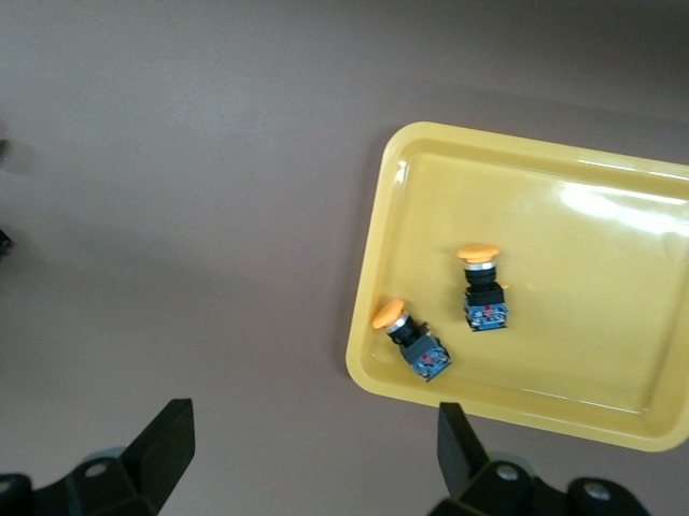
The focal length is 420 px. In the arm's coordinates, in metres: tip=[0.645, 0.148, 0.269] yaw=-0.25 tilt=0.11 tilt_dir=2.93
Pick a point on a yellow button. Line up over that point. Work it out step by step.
Yellow button: at (391, 312)
Spot straight below the gripper: (361, 291)
Gap right in the image ≈ 0.028 m
Gap up in the image ≈ -0.019 m
Image right, in the arm's axes = (cos(yaw), sin(yaw)) = (cos(-0.25), sin(-0.25)) = (0.969, -0.247)
Image up, in the arm's axes = (-sin(yaw), cos(yaw)) = (0.247, 0.969)
Move = gap right · image right + gap up · image up = 0.028 · (0.969, -0.247) + (-0.019) · (0.247, 0.969) = (0.022, -0.025) m
New position = tip + move = (0.645, 0.148) + (0.022, -0.025) = (0.667, 0.123) m
Distance to move = √(0.022² + (-0.025)²) = 0.033 m
Already lined up (within 0.02 m)? 0.033 ≥ 0.02, so no
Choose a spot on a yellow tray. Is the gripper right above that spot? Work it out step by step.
Yellow tray: at (589, 225)
Spot straight below the gripper: (361, 291)
Gap right in the image ≈ 0.217 m
Gap up in the image ≈ 0.061 m
Image right, in the arm's axes = (cos(yaw), sin(yaw)) = (cos(-0.25), sin(-0.25)) = (0.969, -0.247)
Image up, in the arm's axes = (-sin(yaw), cos(yaw)) = (0.247, 0.969)
Move = gap right · image right + gap up · image up = 0.217 · (0.969, -0.247) + 0.061 · (0.247, 0.969) = (0.225, 0.006) m
New position = tip + move = (0.645, 0.148) + (0.225, 0.006) = (0.870, 0.154) m
Distance to move = √(0.225² + 0.006²) = 0.225 m
Lined up (within 0.02 m)? 0.225 ≥ 0.02, so no
